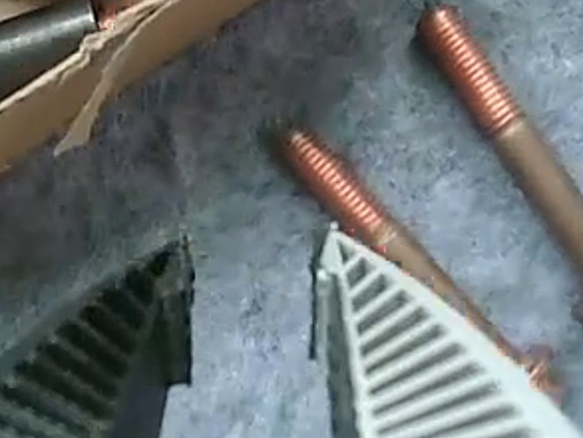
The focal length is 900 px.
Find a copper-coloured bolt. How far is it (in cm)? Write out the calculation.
Pixel: (325, 174)
Endpoints: (281, 136), (559, 393)
Span in pixels = √((559 − 281)² + (393 − 136)²) = 379 px
Actual span ≈ 7.6 cm
Depth = focal length × actual span ÷ span in pixels = 900 × 7.6 ÷ 379 = 18.0 cm
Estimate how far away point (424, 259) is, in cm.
18.4
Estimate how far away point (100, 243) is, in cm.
19.6
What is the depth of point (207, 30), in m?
0.194
